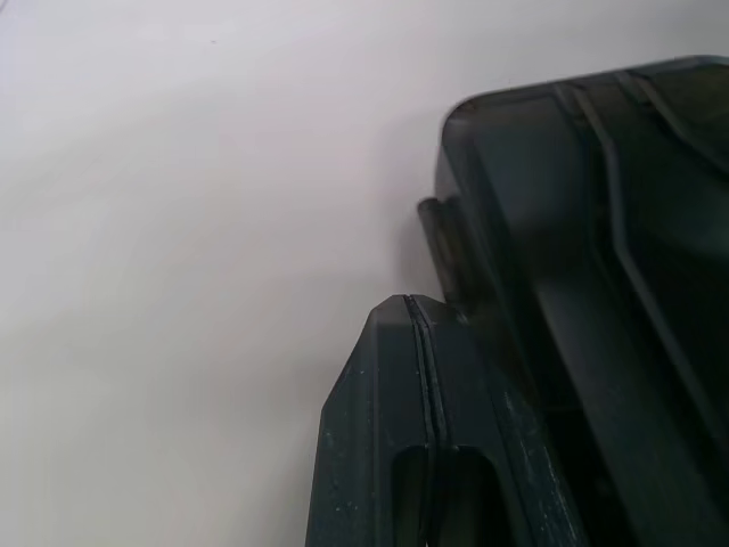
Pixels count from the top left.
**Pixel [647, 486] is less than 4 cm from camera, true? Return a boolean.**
False

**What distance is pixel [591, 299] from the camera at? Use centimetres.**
Estimated at 7.5 cm.

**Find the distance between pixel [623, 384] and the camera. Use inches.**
The camera is 2.7 in from pixel [623, 384].

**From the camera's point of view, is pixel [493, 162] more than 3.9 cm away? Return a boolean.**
True

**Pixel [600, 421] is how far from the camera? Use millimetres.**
68 mm.

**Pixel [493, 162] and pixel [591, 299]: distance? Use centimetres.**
My estimate is 3.4 cm.

